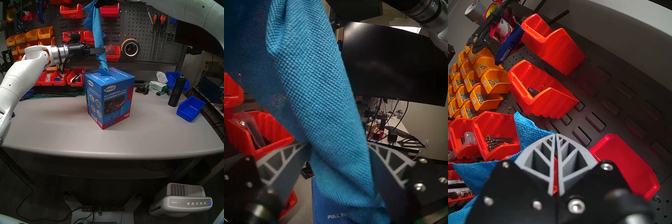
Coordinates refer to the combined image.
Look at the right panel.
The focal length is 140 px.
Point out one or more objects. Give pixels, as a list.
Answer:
- cloth (531,134)

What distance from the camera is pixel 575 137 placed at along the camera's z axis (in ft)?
1.215

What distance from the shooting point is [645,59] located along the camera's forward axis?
1.375 feet

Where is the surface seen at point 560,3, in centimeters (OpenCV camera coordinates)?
(0.4, -52.3, 60.9)

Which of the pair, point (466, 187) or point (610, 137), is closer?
point (610, 137)

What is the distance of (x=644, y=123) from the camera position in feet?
0.993

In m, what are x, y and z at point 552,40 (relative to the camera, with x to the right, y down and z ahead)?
(-0.014, -0.143, 0.268)

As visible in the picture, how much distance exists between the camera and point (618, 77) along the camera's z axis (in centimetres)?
34.3

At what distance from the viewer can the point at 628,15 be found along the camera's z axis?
45.6 centimetres

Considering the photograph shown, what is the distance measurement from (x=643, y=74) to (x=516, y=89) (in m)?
0.290

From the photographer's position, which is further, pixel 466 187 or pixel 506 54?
pixel 466 187

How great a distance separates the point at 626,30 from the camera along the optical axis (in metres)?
0.456

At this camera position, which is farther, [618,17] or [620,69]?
[618,17]

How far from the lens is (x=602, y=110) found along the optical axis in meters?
0.348

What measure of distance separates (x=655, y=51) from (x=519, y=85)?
430 millimetres

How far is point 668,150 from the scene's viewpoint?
0.897 ft

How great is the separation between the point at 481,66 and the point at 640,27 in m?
0.605

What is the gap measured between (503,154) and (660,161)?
0.332 metres
